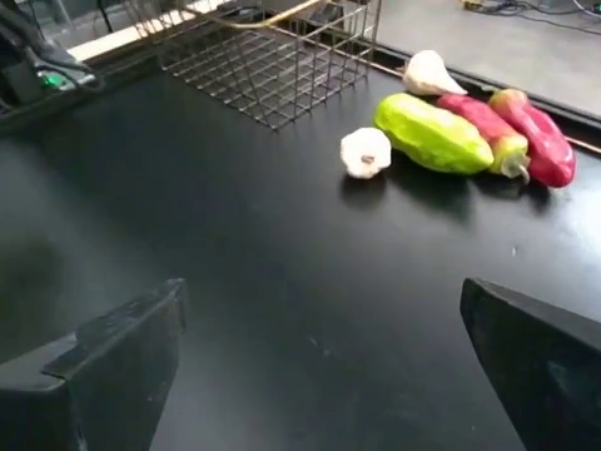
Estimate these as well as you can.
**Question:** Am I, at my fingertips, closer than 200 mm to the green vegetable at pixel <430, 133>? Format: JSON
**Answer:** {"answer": false}

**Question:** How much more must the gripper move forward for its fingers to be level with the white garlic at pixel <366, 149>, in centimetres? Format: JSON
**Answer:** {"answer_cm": 25.9}

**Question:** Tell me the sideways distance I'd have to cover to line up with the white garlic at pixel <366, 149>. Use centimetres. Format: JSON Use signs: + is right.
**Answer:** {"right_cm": 5.2}

